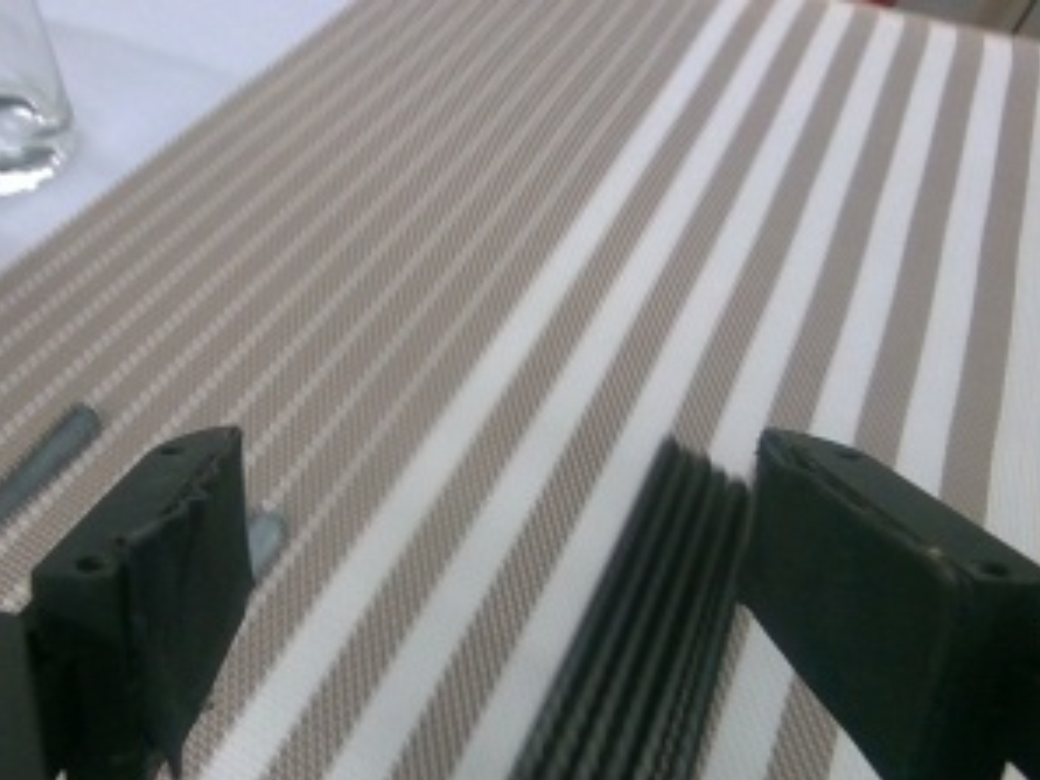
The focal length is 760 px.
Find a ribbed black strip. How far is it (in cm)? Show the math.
Position in the image: (621, 683)
Edge pixels: (577, 637), (710, 699)
Size in pixels = √((710 − 577)² + (699 − 637)²) = 147 px
Actual size ≈ 3.1 cm
Distance from the camera = focal length × actual size ÷ size in pixels = 760 × 3.1 ÷ 147 = 16.0 cm
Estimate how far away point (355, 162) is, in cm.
27.9
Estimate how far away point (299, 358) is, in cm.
22.3
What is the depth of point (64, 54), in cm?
32.7
